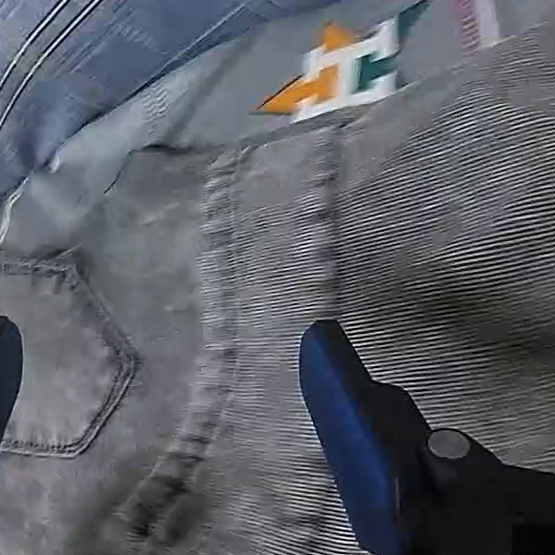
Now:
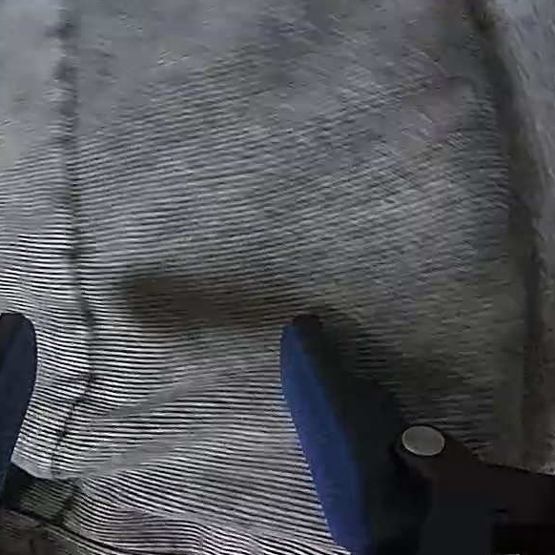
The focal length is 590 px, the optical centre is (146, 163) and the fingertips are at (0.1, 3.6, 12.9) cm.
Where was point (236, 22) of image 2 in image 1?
[472, 221]
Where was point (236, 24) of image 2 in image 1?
[472, 222]
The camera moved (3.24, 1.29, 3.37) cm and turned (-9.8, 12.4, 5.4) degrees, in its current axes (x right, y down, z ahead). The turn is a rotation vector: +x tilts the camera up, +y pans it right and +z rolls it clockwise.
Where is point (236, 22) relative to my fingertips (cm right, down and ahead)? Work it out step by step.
Same point in image 1: (472, 221)
Lens distortion: too large to triangulate
Depth ≈ 14.6 cm
Right of the camera = (x − centre x) × depth ÷ focal length = (236 − 146) × 14.6 ÷ 590 = 2.2 cm
Down from the camera = (y − centre y) × depth ÷ focal length = (22 − 163) × 14.6 ÷ 590 = -3.5 cm
Offset = (right, down, depth) − fingertips = (2.2, -3.5, 14.6) − (0.1, 3.6, 12.9) = (2.1, -7.1, 1.7) cm
Would closing now pinch that exact spot? no
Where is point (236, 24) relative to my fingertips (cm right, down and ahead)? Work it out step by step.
Same point in image 1: (472, 222)
Lens distortion: too large to triangulate
Depth ≈ 14.6 cm
Right of the camera = (x − centre x) × depth ÷ focal length = (236 − 146) × 14.6 ÷ 590 = 2.2 cm
Down from the camera = (y − centre y) × depth ÷ focal length = (24 − 163) × 14.6 ÷ 590 = -3.4 cm
Offset = (right, down, depth) − fingertips = (2.2, -3.4, 14.6) − (0.1, 3.6, 12.9) = (2.1, -7.0, 1.7) cm
Would closing now pinch that exact spot? no
